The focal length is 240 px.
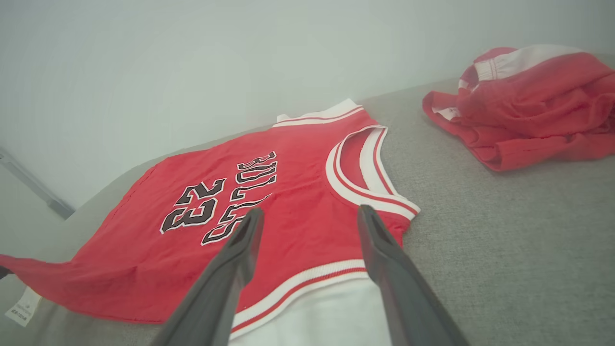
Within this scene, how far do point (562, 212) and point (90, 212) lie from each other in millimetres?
686

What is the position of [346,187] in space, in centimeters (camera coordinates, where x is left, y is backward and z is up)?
(-4.0, -23.4, 0.4)

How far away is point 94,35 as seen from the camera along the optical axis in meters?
0.593

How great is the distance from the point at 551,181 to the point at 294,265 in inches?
8.35

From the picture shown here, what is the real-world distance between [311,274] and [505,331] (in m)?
0.119

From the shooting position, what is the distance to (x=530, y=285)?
139 millimetres

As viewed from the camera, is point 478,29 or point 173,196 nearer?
point 173,196

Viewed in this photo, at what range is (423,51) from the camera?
523 millimetres

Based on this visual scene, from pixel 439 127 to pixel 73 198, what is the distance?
4.925ft

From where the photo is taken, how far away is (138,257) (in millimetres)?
264

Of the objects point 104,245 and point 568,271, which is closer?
point 568,271

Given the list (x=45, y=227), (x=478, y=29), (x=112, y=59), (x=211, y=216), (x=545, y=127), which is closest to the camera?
(x=545, y=127)

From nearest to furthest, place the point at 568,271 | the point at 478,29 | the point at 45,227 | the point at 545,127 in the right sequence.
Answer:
the point at 568,271 → the point at 545,127 → the point at 478,29 → the point at 45,227

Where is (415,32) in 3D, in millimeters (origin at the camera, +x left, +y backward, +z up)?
(-238, -505, 343)

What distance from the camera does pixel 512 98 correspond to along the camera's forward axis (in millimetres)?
187

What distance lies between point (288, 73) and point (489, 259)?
60.1cm

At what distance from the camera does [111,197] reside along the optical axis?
48.4 centimetres

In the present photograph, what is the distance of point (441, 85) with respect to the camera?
367 millimetres

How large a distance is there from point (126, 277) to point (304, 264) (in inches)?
7.39

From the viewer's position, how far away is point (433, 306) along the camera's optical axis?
61mm

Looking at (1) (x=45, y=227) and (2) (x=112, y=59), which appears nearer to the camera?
(2) (x=112, y=59)

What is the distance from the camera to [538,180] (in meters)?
0.183

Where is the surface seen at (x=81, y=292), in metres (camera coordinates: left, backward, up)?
(0.222, -0.227, -0.100)
